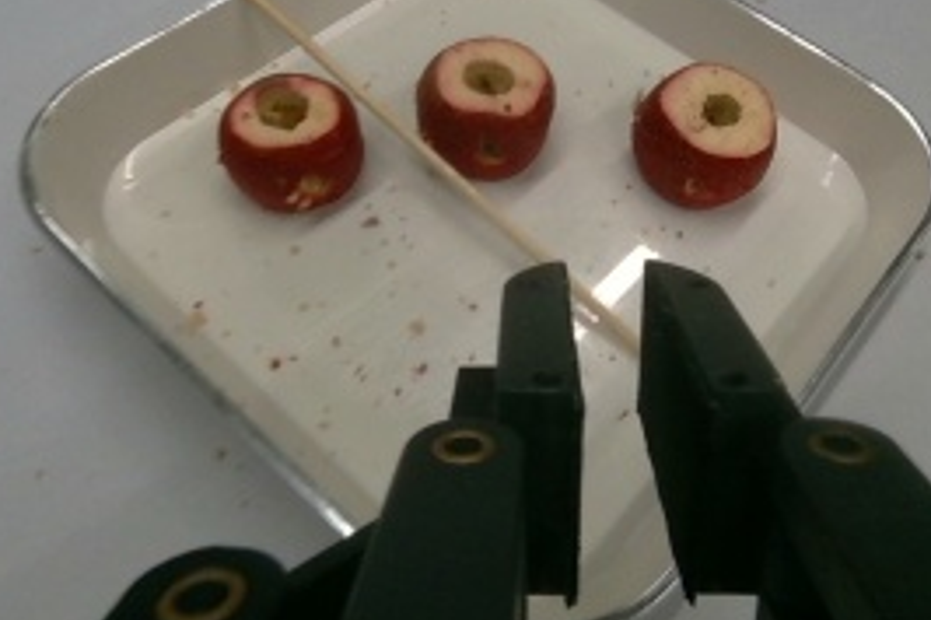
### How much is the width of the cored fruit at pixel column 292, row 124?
approximately 2.7 cm

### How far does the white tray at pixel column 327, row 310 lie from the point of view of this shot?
approximately 15.0 cm

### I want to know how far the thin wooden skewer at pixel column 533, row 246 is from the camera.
approximately 16.2 cm

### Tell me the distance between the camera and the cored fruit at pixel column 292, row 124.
approximately 15.8 cm

